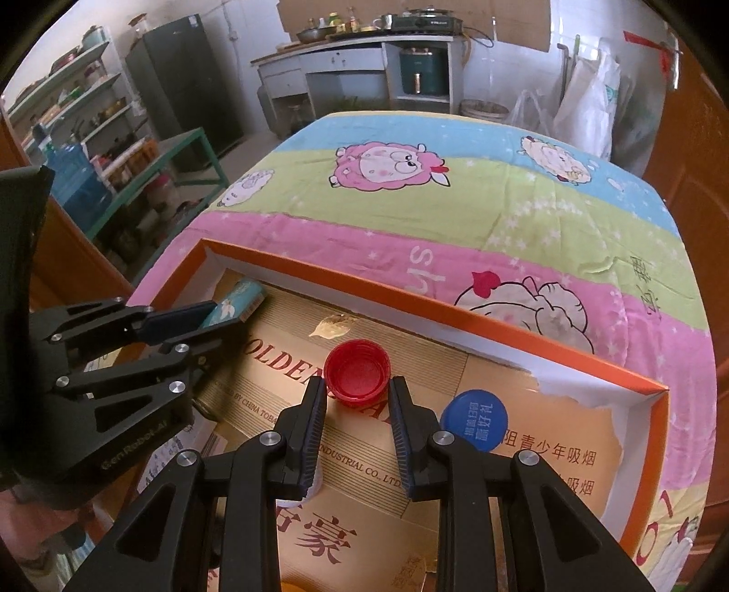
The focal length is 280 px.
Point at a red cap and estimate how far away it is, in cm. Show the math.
Location: (358, 366)
Edges: (357, 339), (357, 406)
Apparent size = 406 - 339 = 67 px
Actual size ~ 3.1 cm
Depth = focal length * actual size / apparent size = 280 * 3.1 / 67 = 13.0 cm
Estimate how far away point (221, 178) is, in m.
1.294
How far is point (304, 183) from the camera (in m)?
0.248
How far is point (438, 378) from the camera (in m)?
0.127
